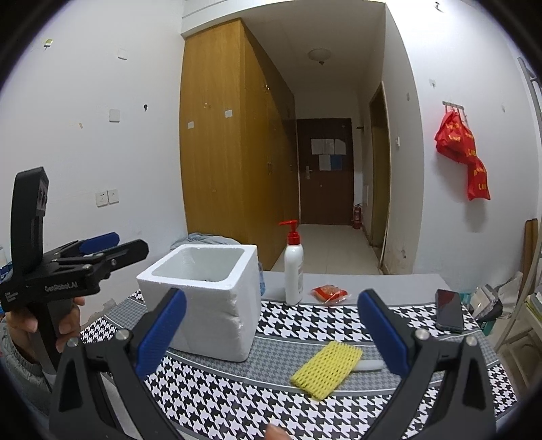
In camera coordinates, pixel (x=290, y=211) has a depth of three hundred twenty-three centimetres.
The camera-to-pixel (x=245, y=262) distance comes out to thirty-four centimetres.
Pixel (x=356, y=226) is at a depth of three hundred fifty-three centimetres.
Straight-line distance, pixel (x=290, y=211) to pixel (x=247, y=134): one hundred eighty-seven centimetres.
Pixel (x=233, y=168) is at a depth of one hundred forty-eight centimetres.
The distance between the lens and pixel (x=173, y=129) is one hundred forty-three centimetres.
